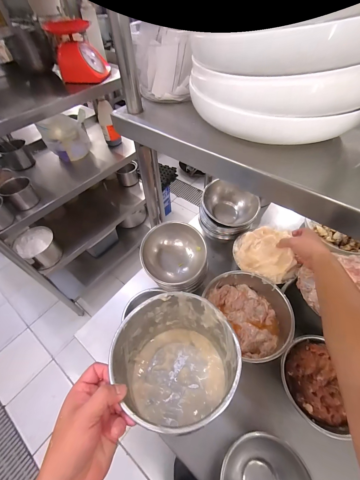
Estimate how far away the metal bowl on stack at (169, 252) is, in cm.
54.5
